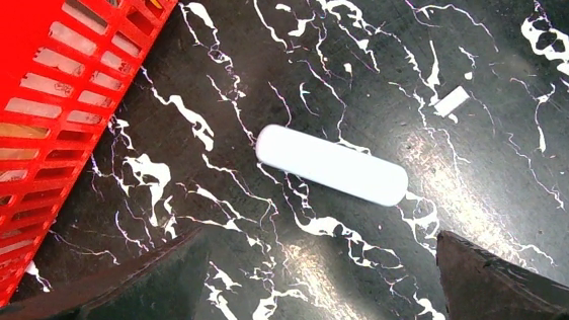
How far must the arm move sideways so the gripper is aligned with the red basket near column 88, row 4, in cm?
The off-center distance of the red basket near column 88, row 4 from the gripper centerline is 13 centimetres left.

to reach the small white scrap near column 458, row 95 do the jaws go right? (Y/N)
Y

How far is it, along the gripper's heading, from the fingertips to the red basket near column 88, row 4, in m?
Measured along the approach axis, the fingertips are short of the red basket near column 88, row 4 by 0.13 metres.

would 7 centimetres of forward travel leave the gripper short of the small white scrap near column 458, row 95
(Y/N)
Y

